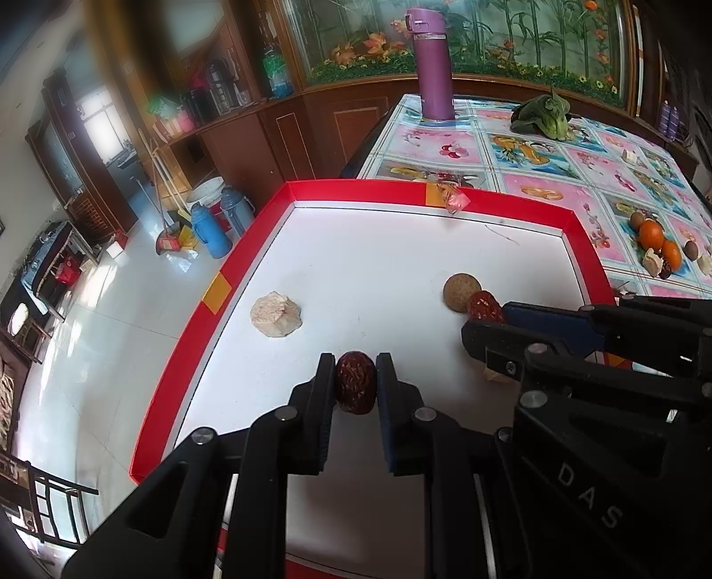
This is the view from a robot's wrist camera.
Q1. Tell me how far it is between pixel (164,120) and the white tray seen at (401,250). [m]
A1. 1.843

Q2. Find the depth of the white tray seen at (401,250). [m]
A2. 0.197

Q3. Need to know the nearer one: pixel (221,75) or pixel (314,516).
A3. pixel (314,516)

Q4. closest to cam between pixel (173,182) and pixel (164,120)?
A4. pixel (164,120)

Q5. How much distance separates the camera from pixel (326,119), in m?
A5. 1.188

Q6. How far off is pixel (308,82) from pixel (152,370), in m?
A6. 1.678

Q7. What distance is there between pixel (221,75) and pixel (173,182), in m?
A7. 0.849

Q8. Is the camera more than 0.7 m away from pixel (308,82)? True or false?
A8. True

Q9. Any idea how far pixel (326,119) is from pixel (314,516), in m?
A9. 1.480

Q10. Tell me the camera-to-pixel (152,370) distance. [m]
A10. 1.098

